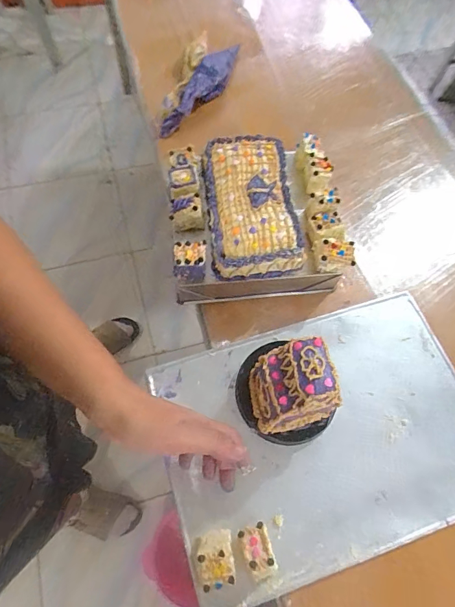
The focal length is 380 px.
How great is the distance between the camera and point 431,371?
1.505 feet

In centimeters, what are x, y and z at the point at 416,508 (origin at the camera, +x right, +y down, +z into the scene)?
(19.7, 21.4, 40.1)

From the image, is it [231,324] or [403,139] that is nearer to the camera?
[231,324]

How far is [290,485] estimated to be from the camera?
41.1 centimetres

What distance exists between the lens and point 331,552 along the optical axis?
384mm

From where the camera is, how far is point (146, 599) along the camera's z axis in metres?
0.944

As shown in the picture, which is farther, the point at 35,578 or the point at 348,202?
the point at 35,578

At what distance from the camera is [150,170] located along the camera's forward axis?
1.404 metres

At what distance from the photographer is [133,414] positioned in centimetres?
29.9

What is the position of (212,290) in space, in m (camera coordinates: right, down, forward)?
(-0.018, -0.016, 0.465)

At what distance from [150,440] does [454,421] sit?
346 millimetres

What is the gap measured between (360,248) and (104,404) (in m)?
0.389

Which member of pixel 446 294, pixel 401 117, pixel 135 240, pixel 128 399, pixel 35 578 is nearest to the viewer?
pixel 128 399

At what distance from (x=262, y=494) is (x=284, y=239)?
277 millimetres

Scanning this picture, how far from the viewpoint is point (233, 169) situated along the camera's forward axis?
47.0 cm

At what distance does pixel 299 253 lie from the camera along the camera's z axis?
1.407ft

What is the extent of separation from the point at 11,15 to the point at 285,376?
6.672 feet

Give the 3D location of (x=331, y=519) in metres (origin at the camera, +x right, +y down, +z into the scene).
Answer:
(0.108, 0.225, 0.399)

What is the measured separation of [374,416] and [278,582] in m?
0.198

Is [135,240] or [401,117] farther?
[135,240]

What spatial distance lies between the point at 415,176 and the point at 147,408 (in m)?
0.517

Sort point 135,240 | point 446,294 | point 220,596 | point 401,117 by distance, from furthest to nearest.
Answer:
point 135,240
point 401,117
point 446,294
point 220,596

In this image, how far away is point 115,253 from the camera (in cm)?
139.9
